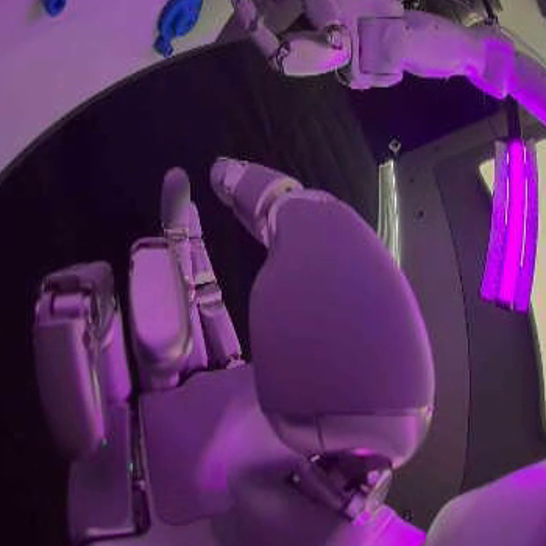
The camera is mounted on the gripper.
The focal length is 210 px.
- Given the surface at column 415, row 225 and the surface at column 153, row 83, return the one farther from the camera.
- The surface at column 415, row 225.
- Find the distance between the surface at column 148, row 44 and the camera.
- 0.161 metres.
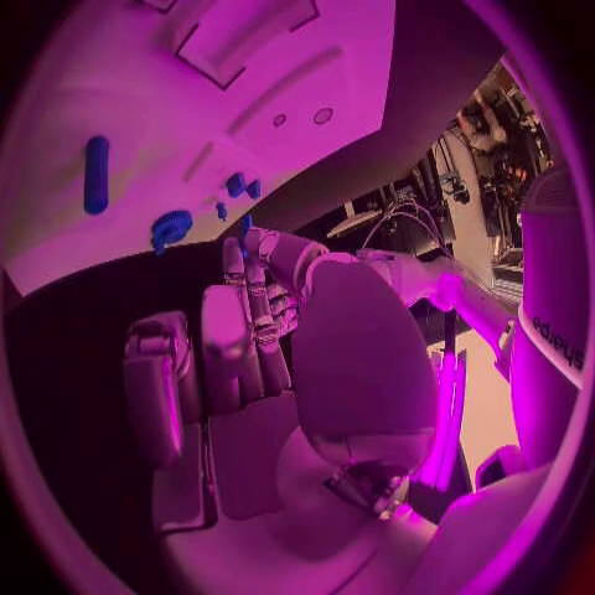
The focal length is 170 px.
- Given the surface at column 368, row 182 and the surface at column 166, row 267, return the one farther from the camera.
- The surface at column 368, row 182.
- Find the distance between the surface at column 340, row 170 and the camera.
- 0.313 metres.
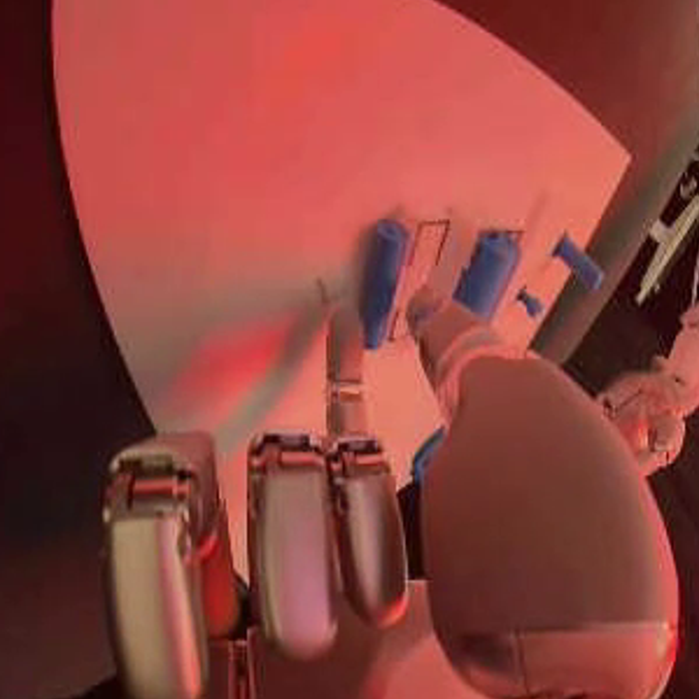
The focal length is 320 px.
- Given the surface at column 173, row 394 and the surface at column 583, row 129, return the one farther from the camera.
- The surface at column 583, row 129.
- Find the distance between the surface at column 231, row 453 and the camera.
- 0.159 metres.
